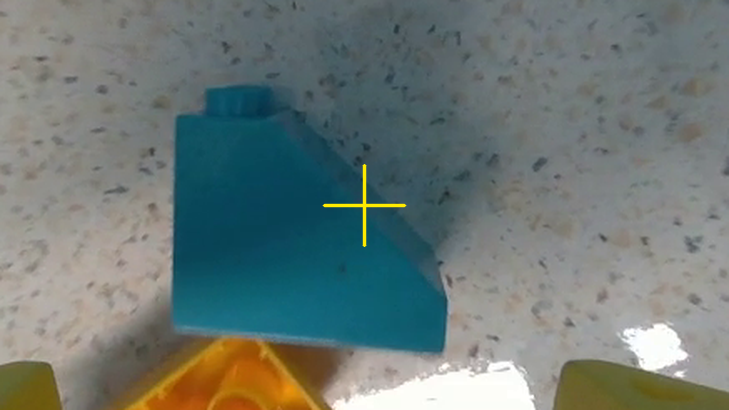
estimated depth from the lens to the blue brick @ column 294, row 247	0.11 metres.
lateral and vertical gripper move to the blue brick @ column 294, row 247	Left: 0.00 metres / up: 0.01 metres.
